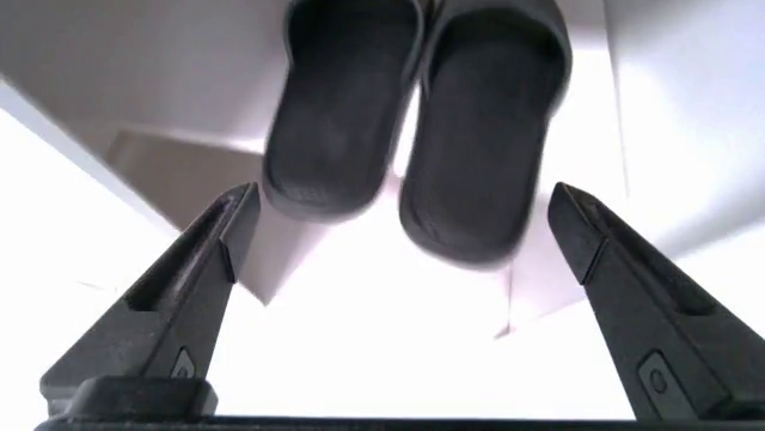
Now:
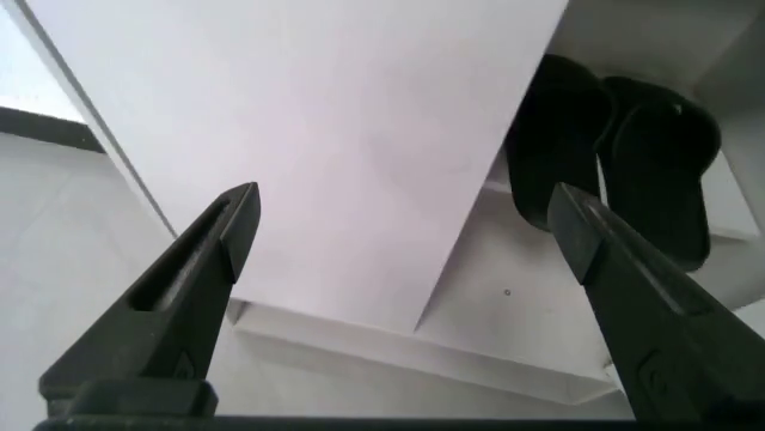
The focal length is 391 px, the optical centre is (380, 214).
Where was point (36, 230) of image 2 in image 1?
out of view
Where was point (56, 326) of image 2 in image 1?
out of view
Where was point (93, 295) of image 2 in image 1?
out of view
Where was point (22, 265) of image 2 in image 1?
out of view
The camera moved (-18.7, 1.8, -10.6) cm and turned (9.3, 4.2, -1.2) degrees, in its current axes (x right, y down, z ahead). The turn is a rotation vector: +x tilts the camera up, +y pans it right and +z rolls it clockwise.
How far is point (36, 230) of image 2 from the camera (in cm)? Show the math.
Match in image 1: out of view, so can't triangulate
Estimated depth ≈ 70.2 cm
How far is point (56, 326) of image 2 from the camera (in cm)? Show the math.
Match in image 1: out of view, so can't triangulate
Estimated depth ≈ 60.6 cm
